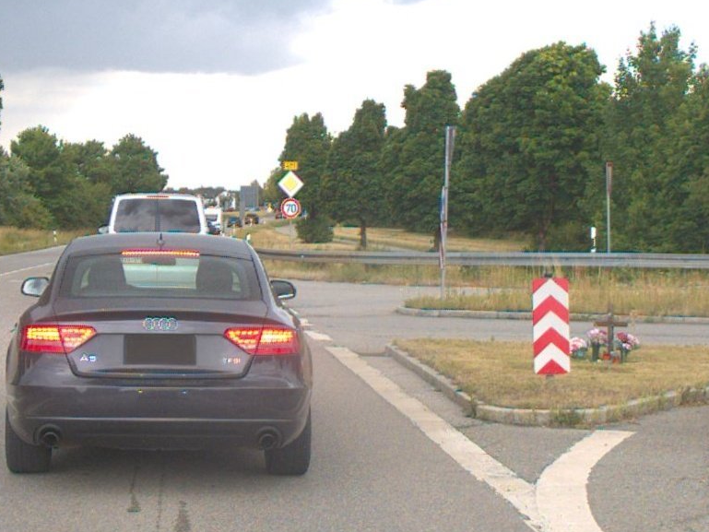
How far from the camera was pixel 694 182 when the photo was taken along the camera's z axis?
44102 millimetres

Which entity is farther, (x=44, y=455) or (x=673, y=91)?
(x=673, y=91)

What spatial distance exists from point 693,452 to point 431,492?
8.13ft

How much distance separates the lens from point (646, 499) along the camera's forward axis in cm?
849

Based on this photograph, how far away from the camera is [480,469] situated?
9.38 meters

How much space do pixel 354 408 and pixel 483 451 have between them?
2.14 m

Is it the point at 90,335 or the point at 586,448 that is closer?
the point at 90,335

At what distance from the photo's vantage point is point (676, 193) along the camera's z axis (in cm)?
4978

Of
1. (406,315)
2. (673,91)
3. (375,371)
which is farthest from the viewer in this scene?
(673,91)

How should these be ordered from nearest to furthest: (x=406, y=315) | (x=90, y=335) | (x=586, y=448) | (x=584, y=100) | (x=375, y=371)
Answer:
1. (x=90, y=335)
2. (x=586, y=448)
3. (x=375, y=371)
4. (x=406, y=315)
5. (x=584, y=100)

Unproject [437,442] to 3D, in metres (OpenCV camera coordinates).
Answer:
(0.57, 1.17, 10.58)

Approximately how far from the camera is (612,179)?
190 feet

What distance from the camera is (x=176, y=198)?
24.5 m

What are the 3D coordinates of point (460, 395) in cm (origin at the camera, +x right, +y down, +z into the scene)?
(88, 104, 1276)

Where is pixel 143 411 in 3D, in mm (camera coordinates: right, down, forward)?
(-1120, 737, 7851)

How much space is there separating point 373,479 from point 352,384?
507 centimetres

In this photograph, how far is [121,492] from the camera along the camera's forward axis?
825cm

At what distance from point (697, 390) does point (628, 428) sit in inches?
78.5

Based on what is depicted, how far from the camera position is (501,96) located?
6737 centimetres

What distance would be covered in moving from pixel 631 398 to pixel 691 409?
0.76 m

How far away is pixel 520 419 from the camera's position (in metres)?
11.5

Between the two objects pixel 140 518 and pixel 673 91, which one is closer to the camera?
pixel 140 518

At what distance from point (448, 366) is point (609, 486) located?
5.67 m
